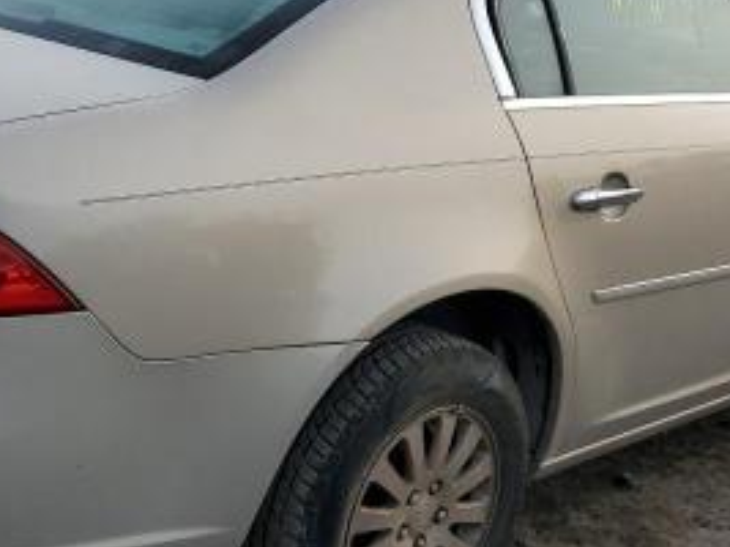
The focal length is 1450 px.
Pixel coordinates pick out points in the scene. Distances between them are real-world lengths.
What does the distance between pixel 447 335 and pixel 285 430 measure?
1.48 ft

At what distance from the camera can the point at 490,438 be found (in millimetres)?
2992

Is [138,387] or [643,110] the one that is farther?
[643,110]

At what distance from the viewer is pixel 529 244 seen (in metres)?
2.92

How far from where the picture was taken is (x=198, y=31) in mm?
2779

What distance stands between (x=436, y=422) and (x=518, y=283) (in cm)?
32

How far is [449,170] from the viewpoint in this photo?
277 cm

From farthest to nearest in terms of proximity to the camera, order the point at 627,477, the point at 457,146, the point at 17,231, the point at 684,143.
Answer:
1. the point at 627,477
2. the point at 684,143
3. the point at 457,146
4. the point at 17,231

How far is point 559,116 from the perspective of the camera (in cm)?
307

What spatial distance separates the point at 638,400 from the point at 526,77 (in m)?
0.87

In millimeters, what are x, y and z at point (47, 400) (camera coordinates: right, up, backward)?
(-496, -199, -2243)

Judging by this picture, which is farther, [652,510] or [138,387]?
[652,510]

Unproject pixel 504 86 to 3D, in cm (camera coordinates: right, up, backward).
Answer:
(28, 38, -298)

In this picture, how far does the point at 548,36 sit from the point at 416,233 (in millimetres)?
702

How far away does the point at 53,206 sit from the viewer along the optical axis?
2207 millimetres

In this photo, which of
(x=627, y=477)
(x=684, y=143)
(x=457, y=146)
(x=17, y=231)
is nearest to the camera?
(x=17, y=231)

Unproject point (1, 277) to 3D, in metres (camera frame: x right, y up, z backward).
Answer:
(-0.55, -0.01, -2.17)

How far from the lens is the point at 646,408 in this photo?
11.5 ft

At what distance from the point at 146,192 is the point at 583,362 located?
1252 mm

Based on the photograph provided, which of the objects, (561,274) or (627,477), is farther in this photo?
(627,477)

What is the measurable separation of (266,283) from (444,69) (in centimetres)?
67

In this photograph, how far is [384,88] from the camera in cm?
274

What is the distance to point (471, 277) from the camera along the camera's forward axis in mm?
2787
